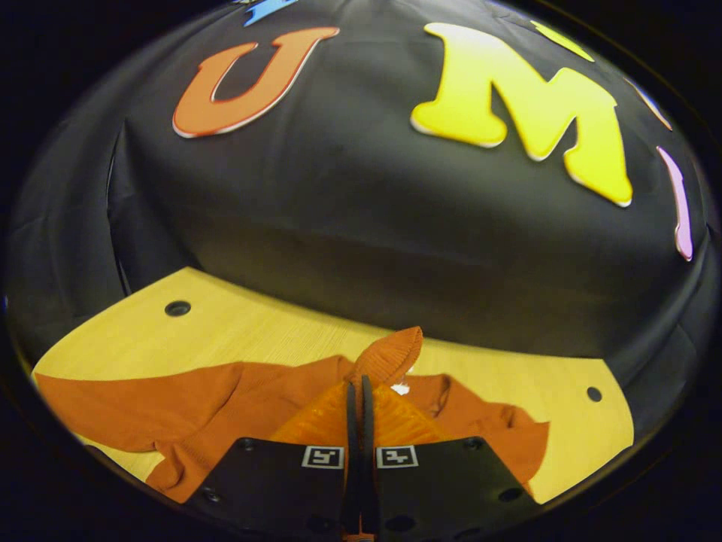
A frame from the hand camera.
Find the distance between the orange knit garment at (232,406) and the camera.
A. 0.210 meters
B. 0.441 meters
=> A. 0.210 meters
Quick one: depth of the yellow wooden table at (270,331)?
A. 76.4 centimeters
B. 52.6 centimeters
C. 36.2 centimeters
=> C. 36.2 centimeters
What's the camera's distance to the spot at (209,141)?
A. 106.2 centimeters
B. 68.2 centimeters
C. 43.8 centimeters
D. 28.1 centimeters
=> D. 28.1 centimeters
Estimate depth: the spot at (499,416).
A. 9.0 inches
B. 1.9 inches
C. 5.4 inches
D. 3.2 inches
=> A. 9.0 inches
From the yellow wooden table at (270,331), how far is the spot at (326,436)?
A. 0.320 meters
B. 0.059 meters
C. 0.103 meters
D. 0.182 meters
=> A. 0.320 meters
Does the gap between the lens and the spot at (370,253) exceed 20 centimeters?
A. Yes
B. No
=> A. Yes
